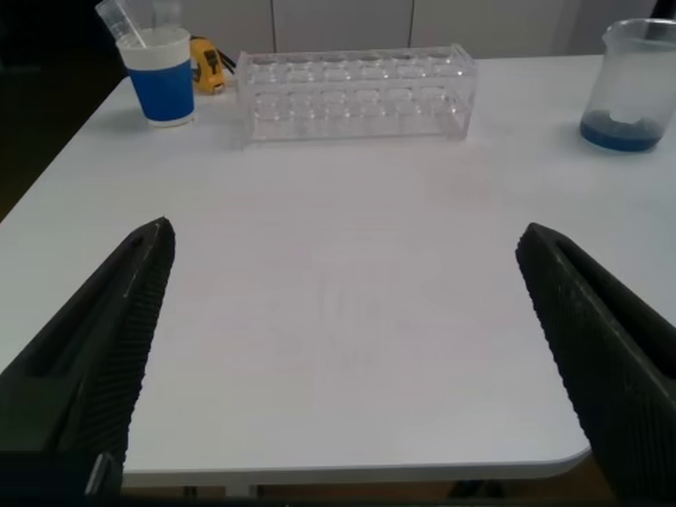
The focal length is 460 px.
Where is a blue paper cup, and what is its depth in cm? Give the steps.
Location: (157, 64)
Opposite edges: (135, 88), (188, 69)
Apparent size = sqrt((188 - 135)^2 + (88 - 69)^2) = 56 px
Real size: about 6.1 cm
Distance = focal length * real size / apparent size = 460 * 6.1 / 56 = 50.1 cm
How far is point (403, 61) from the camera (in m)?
0.469
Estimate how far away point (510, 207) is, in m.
0.381
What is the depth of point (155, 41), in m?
0.485
